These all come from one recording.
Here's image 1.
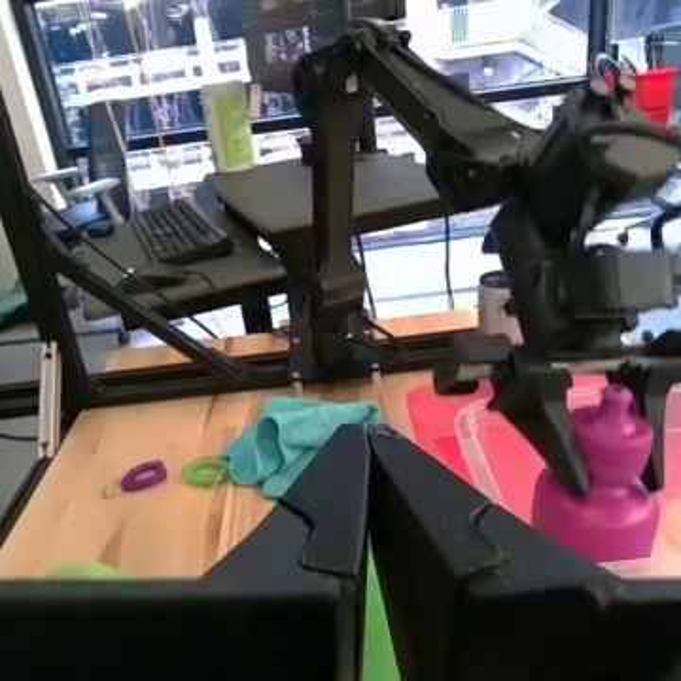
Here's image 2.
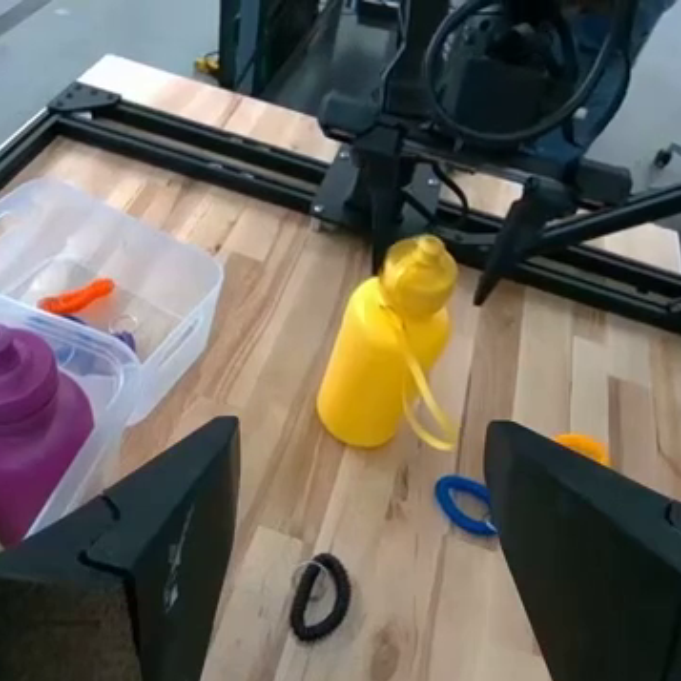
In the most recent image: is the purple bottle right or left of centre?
left

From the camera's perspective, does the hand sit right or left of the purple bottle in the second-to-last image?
left

